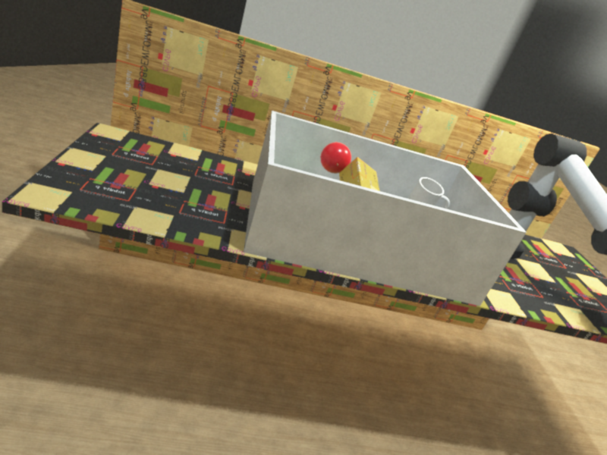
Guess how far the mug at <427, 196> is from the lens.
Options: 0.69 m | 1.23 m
1.23 m
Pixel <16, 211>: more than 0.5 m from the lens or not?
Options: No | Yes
Yes
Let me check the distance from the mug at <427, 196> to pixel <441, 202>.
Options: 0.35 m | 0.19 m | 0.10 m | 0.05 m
0.19 m
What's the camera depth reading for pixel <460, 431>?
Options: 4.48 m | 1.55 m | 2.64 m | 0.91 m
1.55 m
